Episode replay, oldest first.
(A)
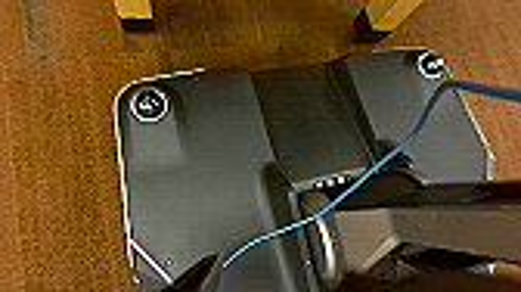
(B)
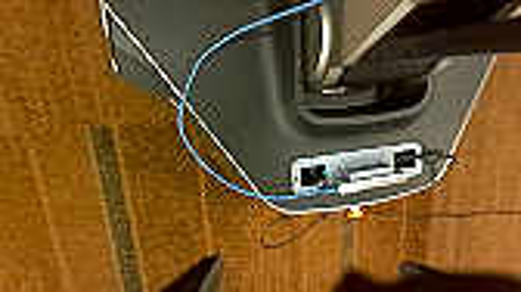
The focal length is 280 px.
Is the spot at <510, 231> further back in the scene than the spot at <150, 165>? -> Yes
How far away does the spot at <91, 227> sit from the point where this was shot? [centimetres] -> About 67.9 cm
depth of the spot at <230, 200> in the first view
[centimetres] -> About 41.7 cm
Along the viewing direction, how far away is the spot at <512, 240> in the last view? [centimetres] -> About 106.2 cm
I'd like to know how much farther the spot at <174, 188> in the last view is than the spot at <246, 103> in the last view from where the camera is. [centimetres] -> About 33.5 cm
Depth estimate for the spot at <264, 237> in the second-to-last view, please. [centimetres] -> About 36.4 cm
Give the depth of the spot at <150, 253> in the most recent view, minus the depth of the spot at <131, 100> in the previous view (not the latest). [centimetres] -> 29.8 cm
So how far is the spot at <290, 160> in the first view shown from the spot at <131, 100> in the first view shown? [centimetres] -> About 26.7 cm
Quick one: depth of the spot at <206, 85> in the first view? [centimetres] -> About 47.2 cm
